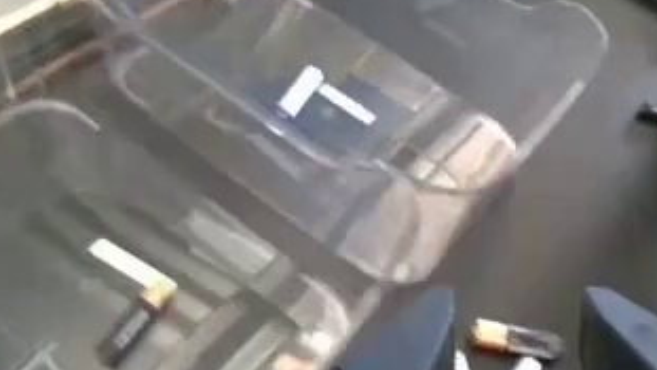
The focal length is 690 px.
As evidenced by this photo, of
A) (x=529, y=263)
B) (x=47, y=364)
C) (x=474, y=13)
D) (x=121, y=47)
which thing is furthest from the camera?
(x=474, y=13)

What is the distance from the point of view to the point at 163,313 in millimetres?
354

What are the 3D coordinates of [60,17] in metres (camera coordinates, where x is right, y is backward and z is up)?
(-0.157, -0.445, 0.100)

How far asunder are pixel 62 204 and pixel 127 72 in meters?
0.098

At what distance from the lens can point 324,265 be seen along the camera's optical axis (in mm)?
379

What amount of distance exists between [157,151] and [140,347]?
119 mm

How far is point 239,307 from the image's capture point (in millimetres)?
360

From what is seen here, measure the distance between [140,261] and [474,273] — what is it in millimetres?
178

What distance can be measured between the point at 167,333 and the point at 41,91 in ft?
0.556

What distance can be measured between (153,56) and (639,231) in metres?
0.327

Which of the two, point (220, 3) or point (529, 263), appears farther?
point (220, 3)

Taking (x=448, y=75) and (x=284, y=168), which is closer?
(x=284, y=168)

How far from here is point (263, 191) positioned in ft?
1.323

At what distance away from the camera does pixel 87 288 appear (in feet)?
1.176

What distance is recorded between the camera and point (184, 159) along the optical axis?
16.15 inches

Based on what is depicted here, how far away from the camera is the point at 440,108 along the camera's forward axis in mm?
458

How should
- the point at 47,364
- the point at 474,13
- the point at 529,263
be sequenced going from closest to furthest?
the point at 47,364 → the point at 529,263 → the point at 474,13

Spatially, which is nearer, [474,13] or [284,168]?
[284,168]

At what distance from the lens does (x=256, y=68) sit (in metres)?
0.458

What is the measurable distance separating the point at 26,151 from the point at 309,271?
16.6cm

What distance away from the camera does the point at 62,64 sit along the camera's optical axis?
0.439 metres

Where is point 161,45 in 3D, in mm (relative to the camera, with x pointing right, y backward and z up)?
(-102, -458, 88)

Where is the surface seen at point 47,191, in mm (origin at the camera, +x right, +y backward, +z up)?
(-144, -389, -4)
